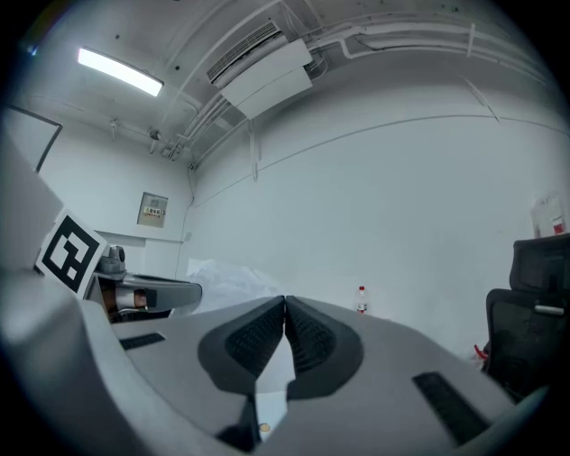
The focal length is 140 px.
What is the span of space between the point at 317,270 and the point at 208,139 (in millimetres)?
2700

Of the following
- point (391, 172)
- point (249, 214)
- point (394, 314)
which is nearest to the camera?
point (394, 314)

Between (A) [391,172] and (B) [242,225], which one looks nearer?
(A) [391,172]

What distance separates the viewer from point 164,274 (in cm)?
175.5

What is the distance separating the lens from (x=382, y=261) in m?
0.718

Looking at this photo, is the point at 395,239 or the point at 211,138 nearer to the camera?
the point at 395,239

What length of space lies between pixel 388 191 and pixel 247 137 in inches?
75.10

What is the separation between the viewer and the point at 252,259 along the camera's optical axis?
1.269 meters

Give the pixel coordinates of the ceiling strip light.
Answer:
[119,73]

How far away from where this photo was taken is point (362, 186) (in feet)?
2.816

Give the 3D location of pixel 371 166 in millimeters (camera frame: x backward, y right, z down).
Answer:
(-839, 625, -451)

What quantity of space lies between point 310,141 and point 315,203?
0.638 m

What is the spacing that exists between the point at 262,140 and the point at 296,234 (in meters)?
1.338

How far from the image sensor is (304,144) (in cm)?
118.2

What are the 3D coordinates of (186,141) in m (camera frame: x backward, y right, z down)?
(-1.790, -1.687, -1.481)

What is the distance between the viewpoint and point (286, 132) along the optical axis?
1.359m

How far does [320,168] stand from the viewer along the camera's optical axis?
1.050 m

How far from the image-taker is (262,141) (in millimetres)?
1539
